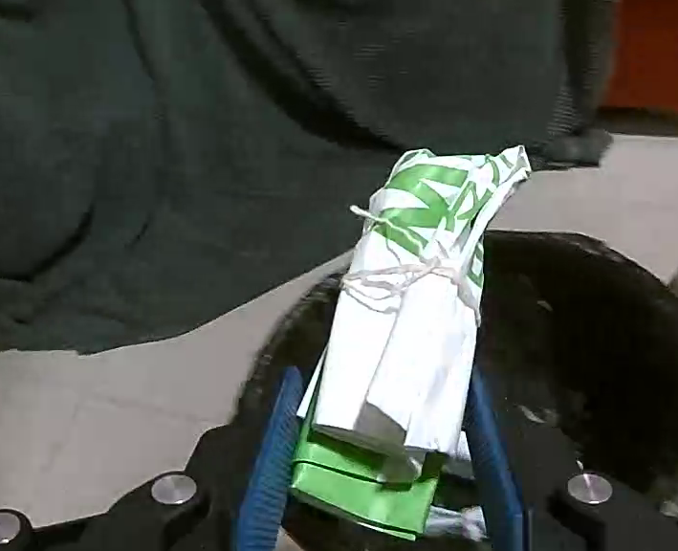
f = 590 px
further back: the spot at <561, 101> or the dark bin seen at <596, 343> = the spot at <561, 101>
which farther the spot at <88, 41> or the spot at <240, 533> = the spot at <88, 41>
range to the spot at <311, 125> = 1.321 metres
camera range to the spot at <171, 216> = 1.261 metres
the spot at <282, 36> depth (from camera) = 1.192 metres
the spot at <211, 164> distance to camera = 1.297 metres
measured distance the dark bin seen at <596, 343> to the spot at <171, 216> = 1.089 metres
